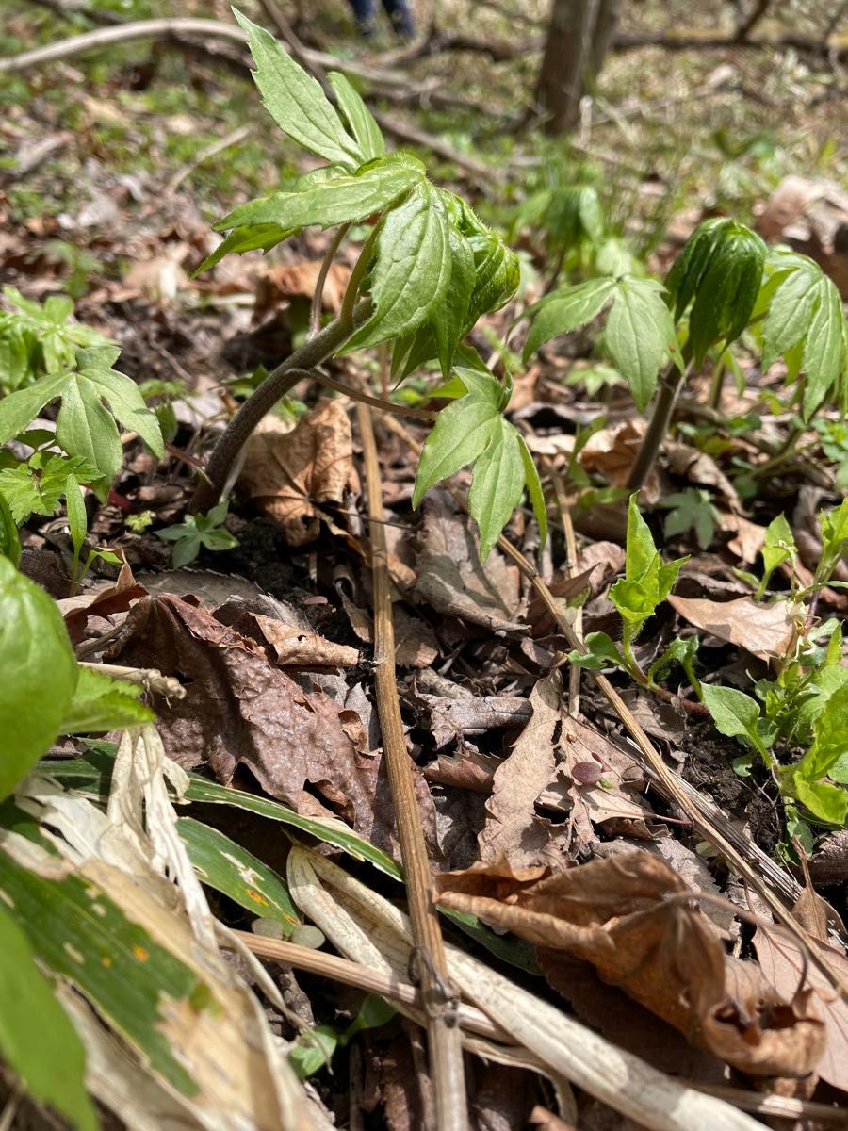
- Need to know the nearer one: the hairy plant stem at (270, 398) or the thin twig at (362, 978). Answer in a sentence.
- The thin twig sits closer.
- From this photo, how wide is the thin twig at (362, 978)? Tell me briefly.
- Probably around 0.4 cm.
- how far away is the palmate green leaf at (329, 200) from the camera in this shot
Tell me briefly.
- Around 21.3 cm.
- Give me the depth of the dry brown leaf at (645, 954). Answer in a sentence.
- It's 20.5 cm away.
